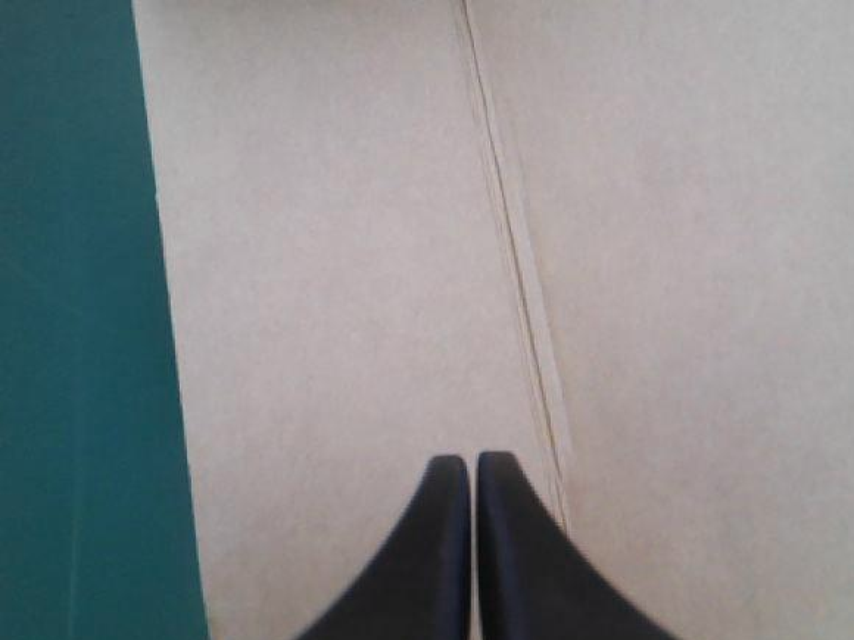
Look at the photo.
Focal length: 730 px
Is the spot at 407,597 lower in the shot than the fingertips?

yes

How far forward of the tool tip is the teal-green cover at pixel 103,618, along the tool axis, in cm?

8.5 centimeters

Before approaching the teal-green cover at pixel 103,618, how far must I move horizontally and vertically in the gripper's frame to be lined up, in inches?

left by 4.6 inches and down by 4.0 inches

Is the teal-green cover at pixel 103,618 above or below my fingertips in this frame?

below

